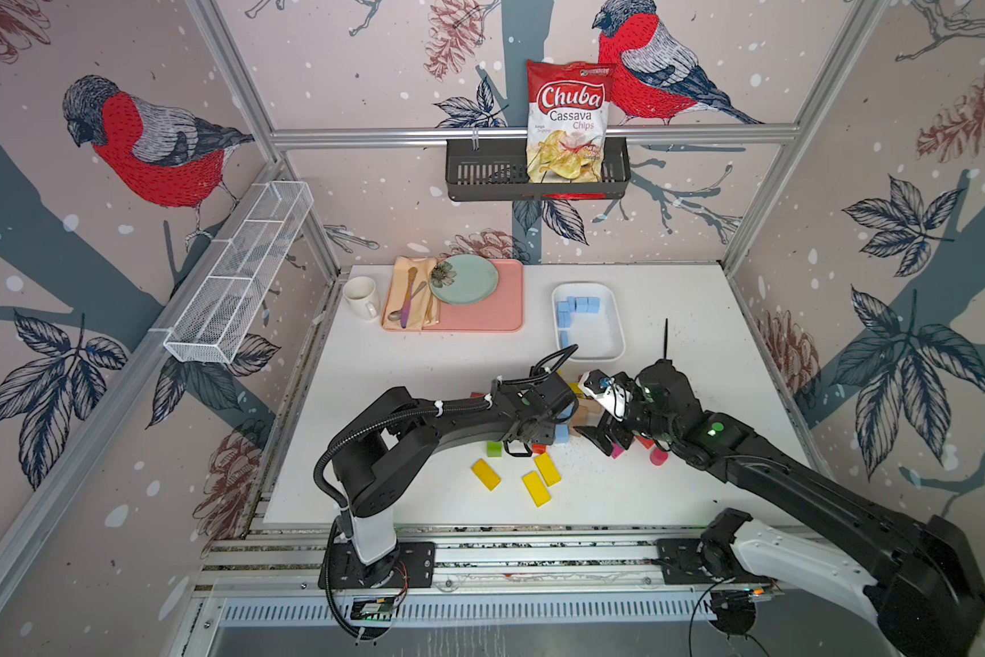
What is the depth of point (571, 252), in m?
1.24
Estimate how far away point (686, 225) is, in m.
1.17
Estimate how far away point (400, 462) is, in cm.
46.1
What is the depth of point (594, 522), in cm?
79.8
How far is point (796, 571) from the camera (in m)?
0.54
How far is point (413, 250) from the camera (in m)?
1.23
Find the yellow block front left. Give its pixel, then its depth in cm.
(491, 481), 83.7 cm
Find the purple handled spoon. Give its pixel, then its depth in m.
(404, 314), 1.106 m
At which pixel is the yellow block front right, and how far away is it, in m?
(552, 475), 0.843 m
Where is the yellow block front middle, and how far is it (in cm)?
(539, 492), 82.6 cm
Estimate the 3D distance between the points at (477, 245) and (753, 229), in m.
0.77
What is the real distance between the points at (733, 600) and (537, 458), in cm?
40.6
